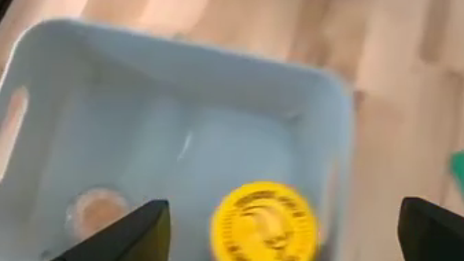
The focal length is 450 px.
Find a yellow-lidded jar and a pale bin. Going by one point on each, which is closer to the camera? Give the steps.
Yellow-lidded jar: at (264, 230), depth ≈ 20.2 cm
Pale bin: at (331, 128), depth ≈ 27.6 cm
Depths: 20.2 < 27.6
Closer to the camera: yellow-lidded jar
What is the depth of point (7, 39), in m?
0.333
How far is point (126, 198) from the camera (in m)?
0.306
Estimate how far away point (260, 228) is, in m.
0.202
